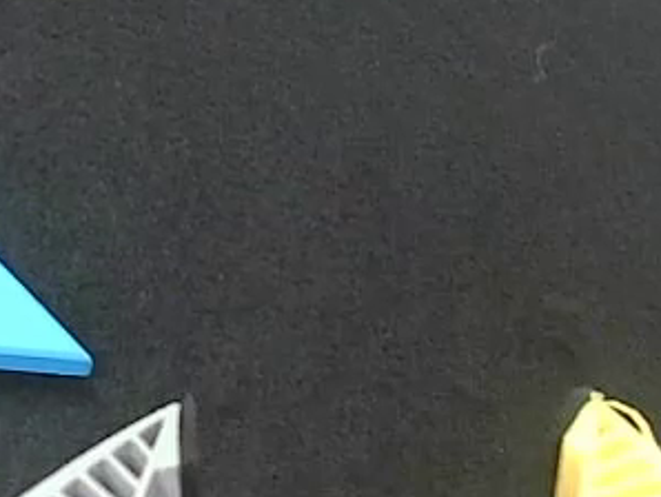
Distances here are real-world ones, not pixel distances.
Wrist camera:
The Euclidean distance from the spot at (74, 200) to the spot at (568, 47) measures 6.1 inches.
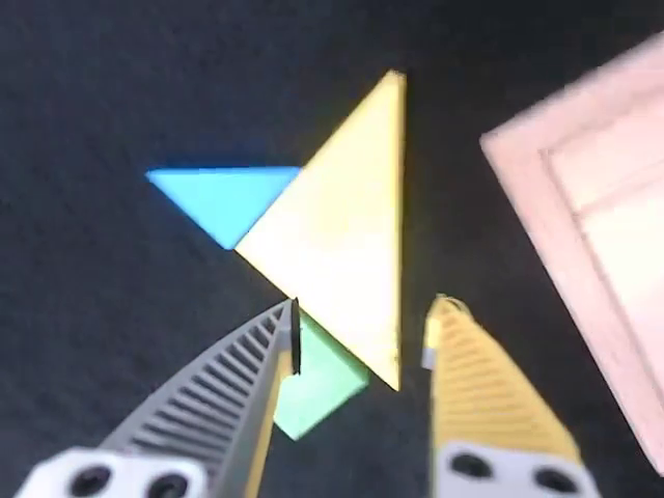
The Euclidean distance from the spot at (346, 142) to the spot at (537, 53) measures 2.1 inches.
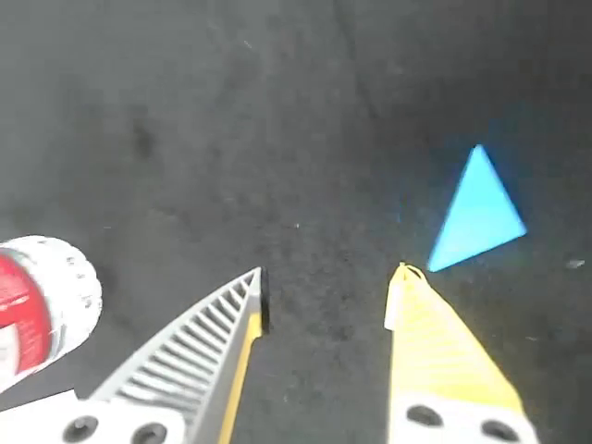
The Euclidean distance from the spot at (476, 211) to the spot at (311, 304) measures 2.9 inches.
